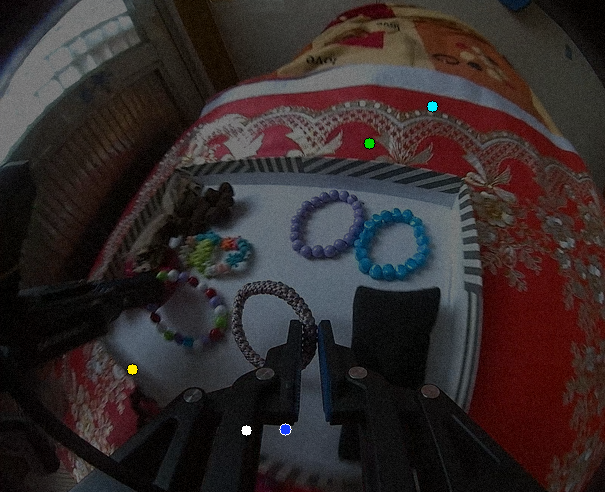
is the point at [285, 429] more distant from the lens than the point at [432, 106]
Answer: No
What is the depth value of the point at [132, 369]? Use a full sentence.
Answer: The distance from the camera to the point at [132, 369] is 14.2 centimeters.
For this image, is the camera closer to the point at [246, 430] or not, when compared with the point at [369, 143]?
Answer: Yes
